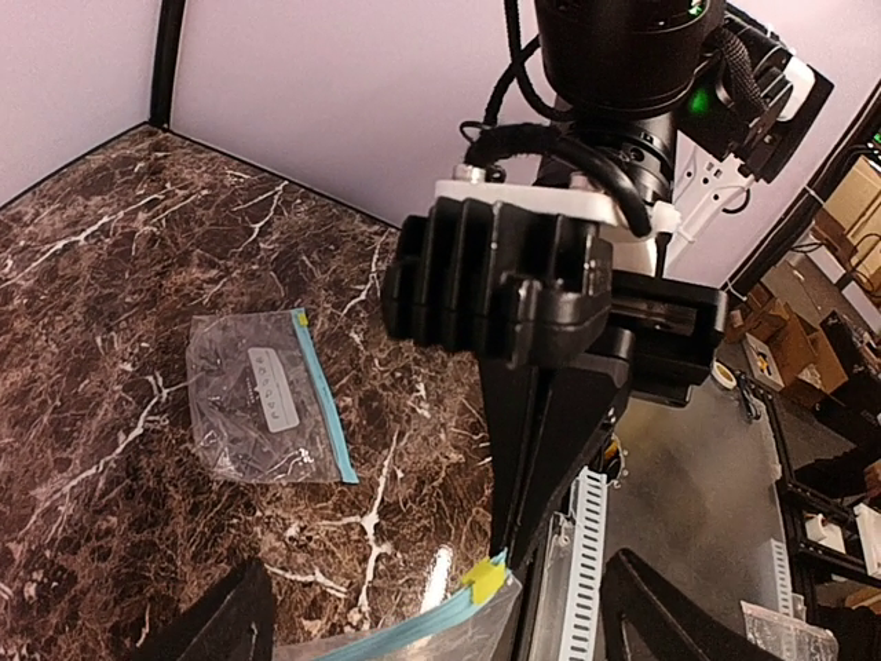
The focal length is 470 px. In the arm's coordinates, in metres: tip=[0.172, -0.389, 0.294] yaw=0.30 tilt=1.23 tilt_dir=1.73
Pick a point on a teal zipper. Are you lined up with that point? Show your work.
Teal zipper: at (325, 398)
Spot straight below the gripper: below the image
Error right in the image ≈ -0.006 m
Error up in the image ≈ 0.240 m
Image right, in the arm's axes = (cos(yaw), sin(yaw)) = (cos(0.30), sin(0.30)) = (0.955, 0.296)
Image up, in the arm's axes = (-sin(yaw), cos(yaw)) = (-0.296, 0.955)
Move = error right × image right + error up × image up = -0.006 × (0.955, 0.296) + 0.240 × (-0.296, 0.955) = (-0.077, 0.227) m
Goal = tip + move = (0.172, -0.389) + (-0.077, 0.227) = (0.095, -0.162) m
Distance to move = √((-0.077)² + 0.227²) = 0.240 m
Lined up (within 0.02 m)? 0.240 ≥ 0.02, so no
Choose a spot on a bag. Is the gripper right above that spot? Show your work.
Bag: at (264, 413)
Spot straight below the gripper: below the image
Error right in the image ≈ -0.059 m
Error up in the image ≈ 0.202 m
Image right, in the arm's axes = (cos(yaw), sin(yaw)) = (cos(0.30), sin(0.30)) = (0.955, 0.296)
Image up, in the arm's axes = (-sin(yaw), cos(yaw)) = (-0.296, 0.955)
Move = error right × image right + error up × image up = -0.059 × (0.955, 0.296) + 0.202 × (-0.296, 0.955) = (-0.116, 0.175) m
Goal = tip + move = (0.172, -0.389) + (-0.116, 0.175) = (0.056, -0.214) m
Distance to move = √((-0.116)² + 0.175²) = 0.210 m
Lined up (within 0.02 m)? 0.210 ≥ 0.02, so no
